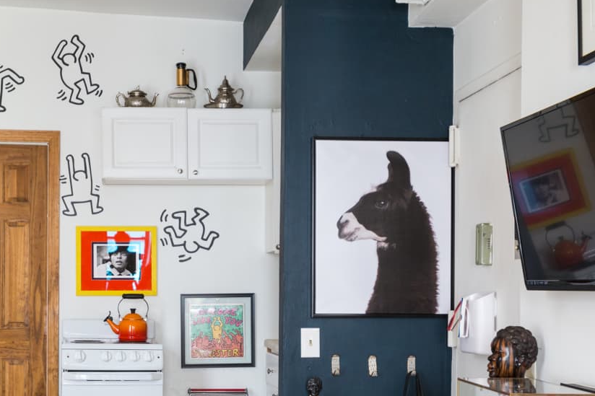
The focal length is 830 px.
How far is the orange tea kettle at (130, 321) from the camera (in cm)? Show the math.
Endpoints: (126, 293), (126, 342)
Actual size ≈ 28.6 cm
Apparent size = 342 - 293 = 49 px
Distance from the camera = focal length * actual size / apparent size = 830 * 28.6 / 49 = 484.4 cm
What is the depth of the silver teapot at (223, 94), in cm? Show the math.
Endpoints: (205, 90), (243, 90)
Actual size ≈ 22.9 cm
Apparent size = 243 - 205 = 38 px
Distance from the camera = focal length * actual size / apparent size = 830 * 22.9 / 38 = 500.2 cm
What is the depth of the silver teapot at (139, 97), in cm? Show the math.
Endpoints: (115, 96), (157, 97)
Actual size ≈ 24.4 cm
Apparent size = sqrt((157 - 115)^2 + (97 - 96)^2) = 42 px
Distance from the camera = focal length * actual size / apparent size = 830 * 24.4 / 42 = 482.2 cm
